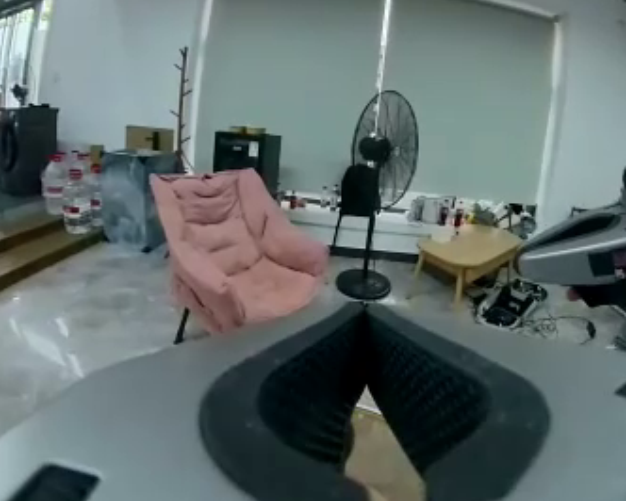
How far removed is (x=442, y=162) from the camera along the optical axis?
2.38m

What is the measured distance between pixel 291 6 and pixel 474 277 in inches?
109.95

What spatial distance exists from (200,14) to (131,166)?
159.2 cm

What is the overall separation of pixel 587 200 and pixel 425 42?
2.30m

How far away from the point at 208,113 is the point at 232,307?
2.24 metres

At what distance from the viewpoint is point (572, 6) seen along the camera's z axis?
1333 millimetres

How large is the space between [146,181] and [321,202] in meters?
1.54

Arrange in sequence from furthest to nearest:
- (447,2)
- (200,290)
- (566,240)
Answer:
(447,2) → (200,290) → (566,240)

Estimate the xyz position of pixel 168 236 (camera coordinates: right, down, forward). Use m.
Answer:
(-0.627, -0.039, 1.230)

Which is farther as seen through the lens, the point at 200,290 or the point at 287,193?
the point at 287,193

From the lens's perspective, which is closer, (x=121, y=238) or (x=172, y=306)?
(x=172, y=306)

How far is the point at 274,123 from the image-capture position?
8.259 feet

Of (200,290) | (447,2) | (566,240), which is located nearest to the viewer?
(566,240)

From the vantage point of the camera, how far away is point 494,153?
225.3 cm

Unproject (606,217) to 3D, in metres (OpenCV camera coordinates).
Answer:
(0.249, -0.010, 0.173)

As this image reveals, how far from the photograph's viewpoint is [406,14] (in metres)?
1.88

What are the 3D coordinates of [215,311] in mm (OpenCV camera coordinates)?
(-382, 250, 1169)

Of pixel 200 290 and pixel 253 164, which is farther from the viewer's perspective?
pixel 253 164

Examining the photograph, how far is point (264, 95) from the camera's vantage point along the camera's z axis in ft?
7.95

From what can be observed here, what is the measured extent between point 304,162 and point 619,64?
345.4cm

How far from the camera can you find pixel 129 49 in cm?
226.3

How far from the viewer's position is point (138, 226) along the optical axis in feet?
7.68

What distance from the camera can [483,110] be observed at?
2.11 m
